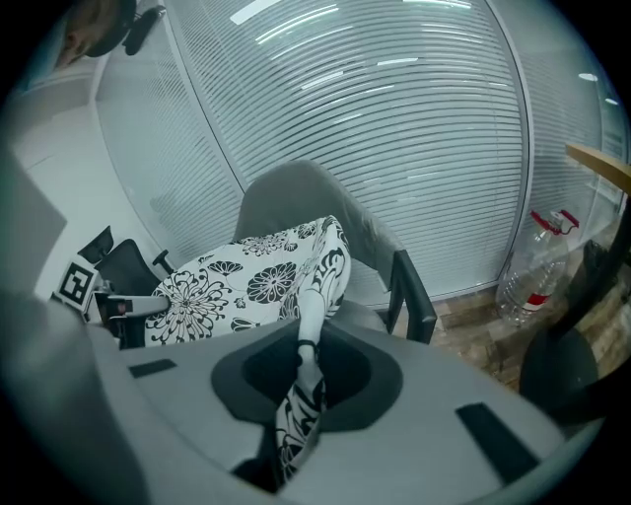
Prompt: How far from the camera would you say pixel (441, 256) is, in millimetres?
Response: 552 mm

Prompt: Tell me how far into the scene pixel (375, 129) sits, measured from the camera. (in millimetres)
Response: 344 mm

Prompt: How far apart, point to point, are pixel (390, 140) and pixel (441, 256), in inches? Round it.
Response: 21 in

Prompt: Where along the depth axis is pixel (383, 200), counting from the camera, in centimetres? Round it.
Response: 47 cm

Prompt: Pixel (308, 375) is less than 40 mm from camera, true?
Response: nope

